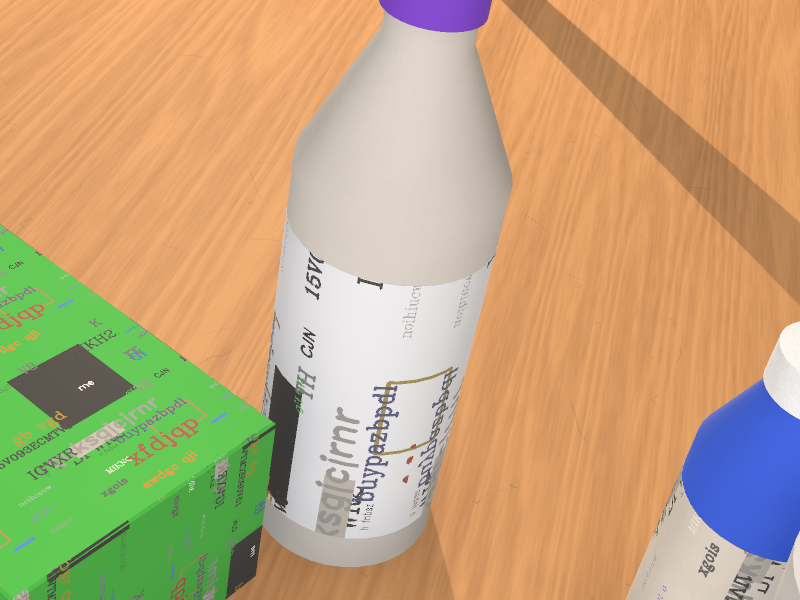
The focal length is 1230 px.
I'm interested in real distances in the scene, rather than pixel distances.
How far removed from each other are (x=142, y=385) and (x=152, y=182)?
9.17 inches

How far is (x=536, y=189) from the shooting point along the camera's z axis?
0.64 m

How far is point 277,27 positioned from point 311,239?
1.353ft

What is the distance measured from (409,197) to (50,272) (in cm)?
14.1

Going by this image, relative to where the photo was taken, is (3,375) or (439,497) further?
(439,497)

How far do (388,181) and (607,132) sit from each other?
389 mm

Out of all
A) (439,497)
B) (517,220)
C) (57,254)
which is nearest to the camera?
(439,497)

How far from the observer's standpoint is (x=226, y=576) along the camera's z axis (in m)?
0.40

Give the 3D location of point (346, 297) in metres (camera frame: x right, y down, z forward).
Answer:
(-0.015, -0.001, 0.355)

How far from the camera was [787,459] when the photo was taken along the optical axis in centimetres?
33.5

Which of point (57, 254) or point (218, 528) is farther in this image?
point (57, 254)

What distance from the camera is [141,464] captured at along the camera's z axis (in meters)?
0.35

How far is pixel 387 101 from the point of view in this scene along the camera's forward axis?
0.33 m

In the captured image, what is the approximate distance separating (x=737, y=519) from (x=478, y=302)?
9.8 cm

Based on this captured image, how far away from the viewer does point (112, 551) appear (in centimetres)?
33.3

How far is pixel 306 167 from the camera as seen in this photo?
34.7 cm

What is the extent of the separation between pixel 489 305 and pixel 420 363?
0.19m

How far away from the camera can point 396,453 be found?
39.4 centimetres

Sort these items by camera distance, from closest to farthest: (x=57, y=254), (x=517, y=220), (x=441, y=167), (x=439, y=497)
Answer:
1. (x=441, y=167)
2. (x=439, y=497)
3. (x=57, y=254)
4. (x=517, y=220)

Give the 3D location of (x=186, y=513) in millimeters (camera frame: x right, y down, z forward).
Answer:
(-61, 61, 355)

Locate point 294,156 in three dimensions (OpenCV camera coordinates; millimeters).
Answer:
(-30, -41, 356)

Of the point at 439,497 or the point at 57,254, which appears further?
the point at 57,254

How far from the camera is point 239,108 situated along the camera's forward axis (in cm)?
65.5
